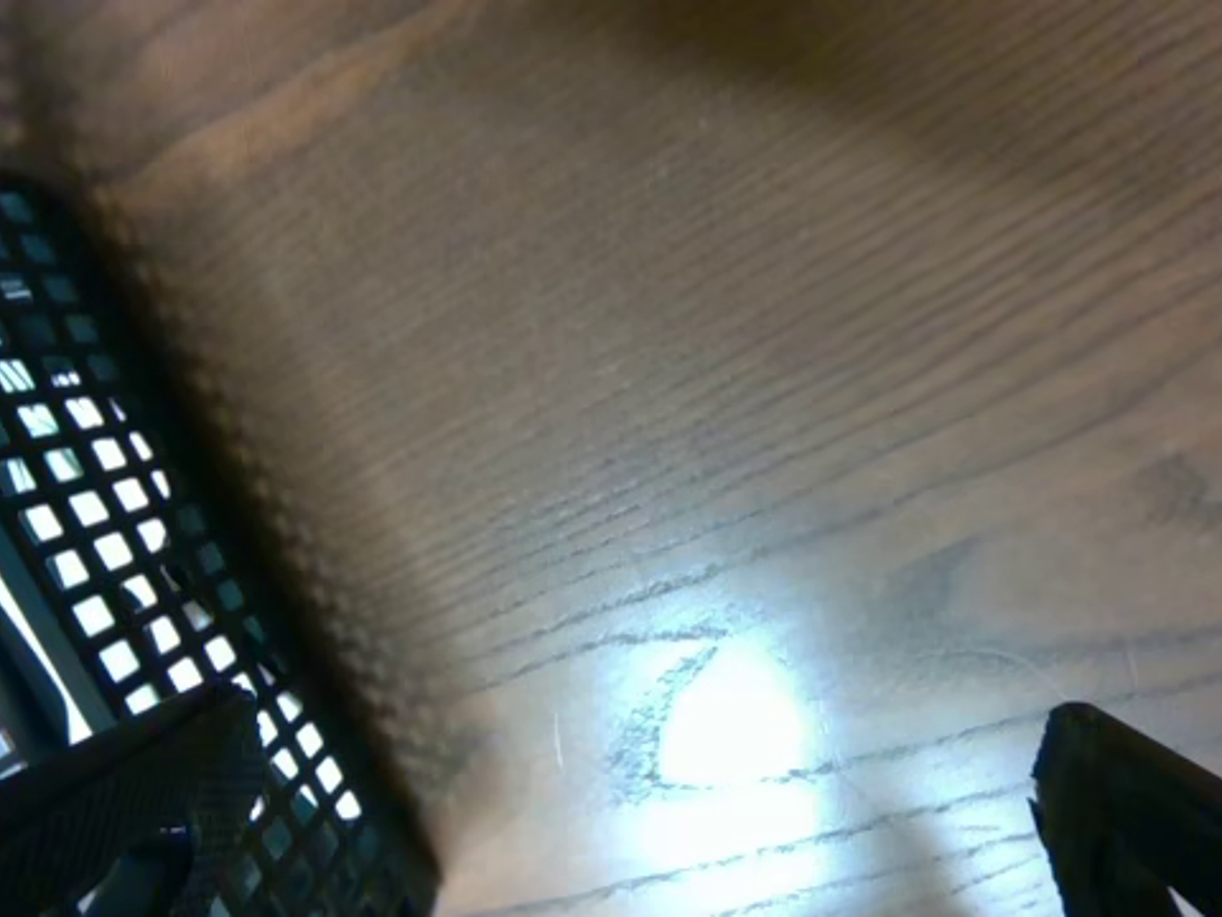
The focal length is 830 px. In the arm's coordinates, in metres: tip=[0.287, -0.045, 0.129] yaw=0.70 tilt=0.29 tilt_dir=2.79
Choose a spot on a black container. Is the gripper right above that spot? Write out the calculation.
Black container: pixel (1, 380)
Where the gripper would land: (717, 491)
Gap right in the image ≈ -0.166 m
Gap up in the image ≈ 0.034 m
Image right, in the arm's axes = (cos(yaw), sin(yaw)) = (cos(0.70), sin(0.70)) = (0.765, 0.644)
Image up, in the arm's axes = (-sin(yaw), cos(yaw)) = (-0.644, 0.765)
Move = gap right × image right + gap up × image up = -0.166 × (0.765, 0.644) + 0.034 × (-0.644, 0.765) = (-0.149, -0.081) m
Target = tip + move = (0.287, -0.045) + (-0.149, -0.081) = (0.138, -0.126) m
Distance to move = √((-0.149)² + (-0.081)²) = 0.170 m
Lined up (within 0.02 m)? 0.170 ≥ 0.02, so no
